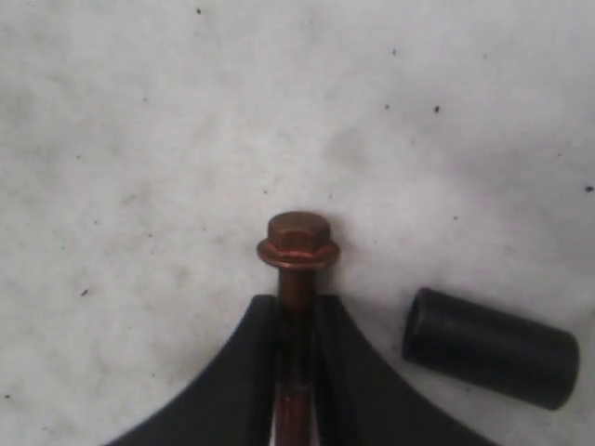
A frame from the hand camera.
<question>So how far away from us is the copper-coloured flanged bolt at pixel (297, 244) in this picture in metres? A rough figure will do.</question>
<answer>0.11</answer>
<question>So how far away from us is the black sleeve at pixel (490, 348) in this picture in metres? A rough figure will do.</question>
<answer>0.10</answer>
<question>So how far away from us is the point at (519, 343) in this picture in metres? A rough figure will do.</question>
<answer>0.10</answer>
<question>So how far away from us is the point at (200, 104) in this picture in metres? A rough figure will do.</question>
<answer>0.12</answer>
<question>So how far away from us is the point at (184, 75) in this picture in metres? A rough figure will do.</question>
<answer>0.12</answer>
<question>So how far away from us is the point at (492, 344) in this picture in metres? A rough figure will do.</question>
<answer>0.10</answer>
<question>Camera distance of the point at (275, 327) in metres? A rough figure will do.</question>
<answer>0.11</answer>
